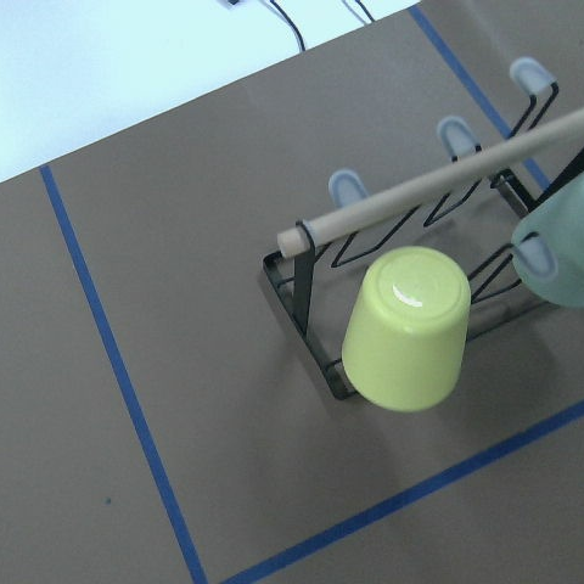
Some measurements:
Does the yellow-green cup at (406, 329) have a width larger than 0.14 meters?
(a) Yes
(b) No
b

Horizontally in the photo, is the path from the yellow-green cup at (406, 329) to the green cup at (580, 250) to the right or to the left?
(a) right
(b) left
a

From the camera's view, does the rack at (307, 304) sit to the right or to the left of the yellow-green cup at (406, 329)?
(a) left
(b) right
a

